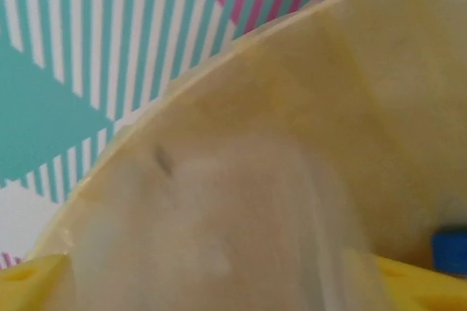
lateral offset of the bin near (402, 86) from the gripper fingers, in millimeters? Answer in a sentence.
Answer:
The side-to-side move that centers the gripper on the bin near (402, 86) is 66 mm to the right.
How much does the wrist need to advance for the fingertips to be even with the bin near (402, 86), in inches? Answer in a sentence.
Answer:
The gripper's remaining advance to be level with the bin near (402, 86) is 2.1 in.
